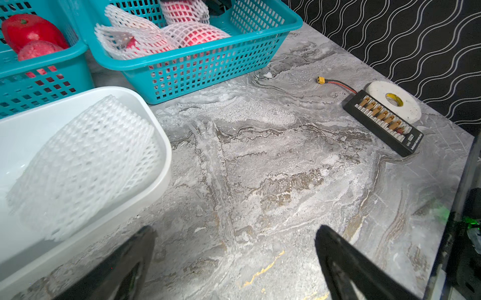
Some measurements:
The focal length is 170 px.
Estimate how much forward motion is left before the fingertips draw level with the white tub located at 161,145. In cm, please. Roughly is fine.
12 centimetres

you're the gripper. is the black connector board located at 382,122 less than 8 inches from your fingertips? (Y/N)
N

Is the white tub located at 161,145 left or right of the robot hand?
left

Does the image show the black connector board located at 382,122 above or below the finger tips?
above

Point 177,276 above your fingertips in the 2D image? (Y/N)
N

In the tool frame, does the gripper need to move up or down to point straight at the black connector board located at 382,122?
down

